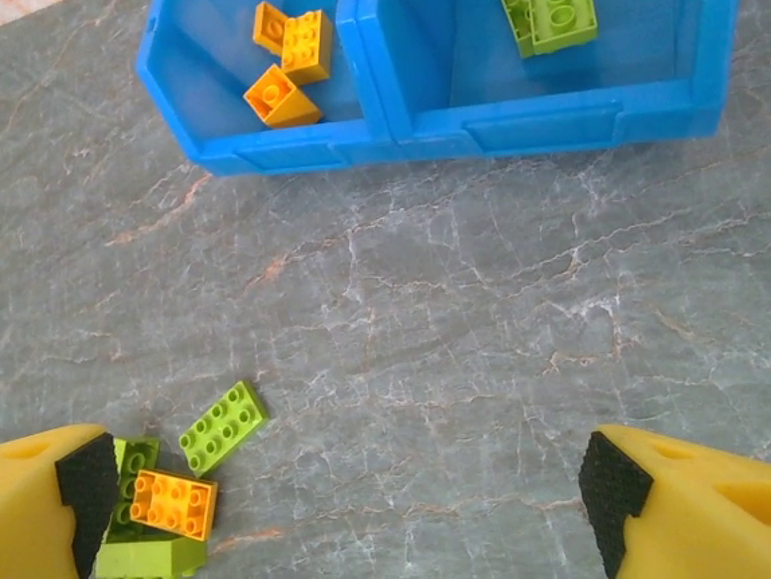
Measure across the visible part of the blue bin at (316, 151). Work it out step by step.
True span ≈ 30.5 cm
Opposite edges: (139, 54), (730, 54)
Span in pixels = 730 - 139 = 591 px
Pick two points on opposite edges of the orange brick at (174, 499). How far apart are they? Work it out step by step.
True span ≈ 3.3 cm
Opposite edges: (168, 530), (179, 475)
Span in pixels = √((179 - 168)² + (530 - 475)²) = 56 px
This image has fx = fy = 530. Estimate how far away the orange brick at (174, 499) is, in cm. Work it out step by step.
Distance = focal length × true span / span in pixels = 530 × 3.3 / 56 = 31.2 cm
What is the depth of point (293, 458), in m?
0.325
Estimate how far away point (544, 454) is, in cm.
26.3
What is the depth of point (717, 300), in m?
0.248
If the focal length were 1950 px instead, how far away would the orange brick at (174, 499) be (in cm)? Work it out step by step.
Distance = focal length × true span / span in pixels = 1950 × 3.3 / 56 = 114.9 cm
